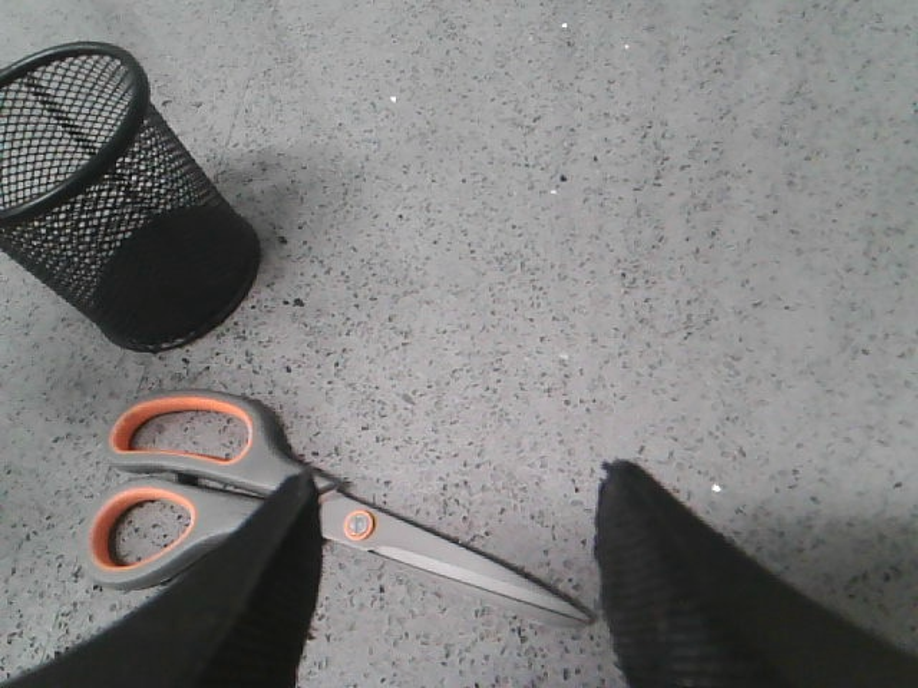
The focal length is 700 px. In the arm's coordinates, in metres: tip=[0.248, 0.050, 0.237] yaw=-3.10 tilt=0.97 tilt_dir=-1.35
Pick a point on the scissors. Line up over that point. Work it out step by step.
Scissors: pixel (355, 523)
Spot straight below the gripper: (576, 645)
Offset right in the picture ~ -0.069 m
Offset up in the picture ~ 0.041 m
Picture right, in the arm's axes = (cos(yaw), sin(yaw)) = (cos(-3.10), sin(-3.10)) = (-0.999, -0.042)
Picture up, in the arm's axes = (-sin(yaw), cos(yaw)) = (0.042, -0.999)
Move = offset right * picture right + offset up * picture up = -0.069 * (-0.999, -0.042) + 0.041 * (0.042, -0.999) = (0.071, -0.038) m
Goal = tip + move = (0.248, 0.050) + (0.071, -0.038) = (0.319, 0.012) m
Length of the move = sqrt(0.071**2 + (-0.038)**2) = 0.081 m
Already lined up (within 0.02 m)? 0.081 >= 0.02, so no
